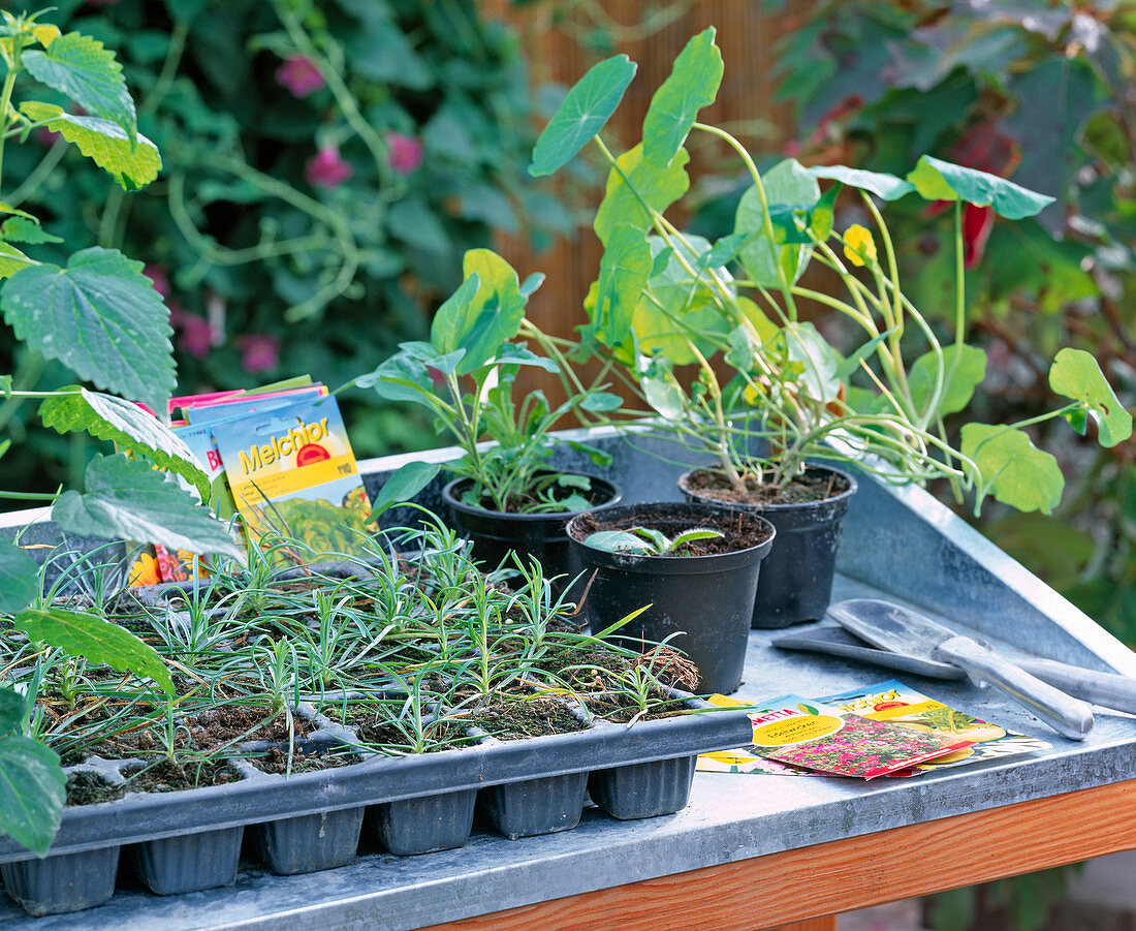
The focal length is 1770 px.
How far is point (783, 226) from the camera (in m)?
1.129
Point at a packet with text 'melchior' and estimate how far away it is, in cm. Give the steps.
Position in the image: (296, 475)
Edges: (247, 413), (359, 554)
Apparent size = sqrt((359 - 247)**2 + (554 - 413)**2) = 180 px
True size ~ 11.3 cm
Distance from the camera = focal length * true size / apparent size = 1770 * 11.3 / 180 = 111.1 cm
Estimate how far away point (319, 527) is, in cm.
110.2
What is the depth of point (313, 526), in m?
1.100
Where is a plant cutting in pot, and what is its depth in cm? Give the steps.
Position in the image: (492, 412)
Edges: (467, 253), (548, 575)
Apparent size = sqrt((548 - 467)**2 + (575 - 253)**2) = 332 px
True size ~ 20.7 cm
Distance from the camera = focal length * true size / apparent size = 1770 * 20.7 / 332 = 110.4 cm
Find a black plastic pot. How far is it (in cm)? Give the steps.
Position in the image: (677, 588)
Edges: (568, 526), (748, 628)
Apparent size = sqrt((748 - 568)**2 + (628 - 526)**2) = 207 px
True size ~ 11.7 cm
Distance from the camera = focal length * true size / apparent size = 1770 * 11.7 / 207 = 100.0 cm
